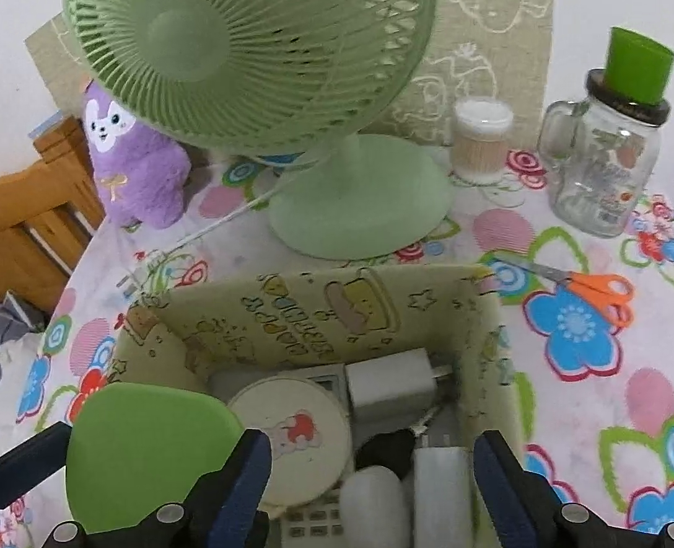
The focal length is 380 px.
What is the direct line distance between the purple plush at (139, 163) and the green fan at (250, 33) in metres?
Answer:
My estimate is 0.27 m.
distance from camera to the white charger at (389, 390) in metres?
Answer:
About 0.19 m.
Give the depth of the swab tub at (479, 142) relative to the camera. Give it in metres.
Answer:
Roughly 0.32 m from the viewpoint.
